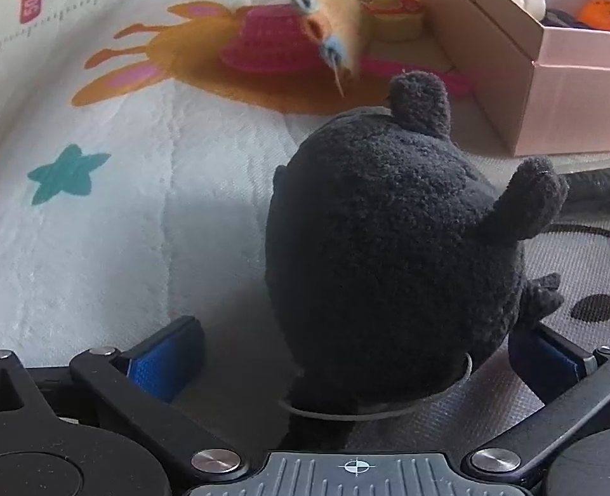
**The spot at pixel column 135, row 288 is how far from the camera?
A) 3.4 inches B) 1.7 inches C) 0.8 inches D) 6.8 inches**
D

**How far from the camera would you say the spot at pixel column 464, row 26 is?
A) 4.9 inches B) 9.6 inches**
B

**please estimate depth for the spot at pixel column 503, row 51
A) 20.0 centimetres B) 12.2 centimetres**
A

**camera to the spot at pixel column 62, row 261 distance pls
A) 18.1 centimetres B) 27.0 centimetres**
A

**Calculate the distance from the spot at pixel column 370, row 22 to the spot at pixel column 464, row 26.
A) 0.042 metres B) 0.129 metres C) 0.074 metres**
C

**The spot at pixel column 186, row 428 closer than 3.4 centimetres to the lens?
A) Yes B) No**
B

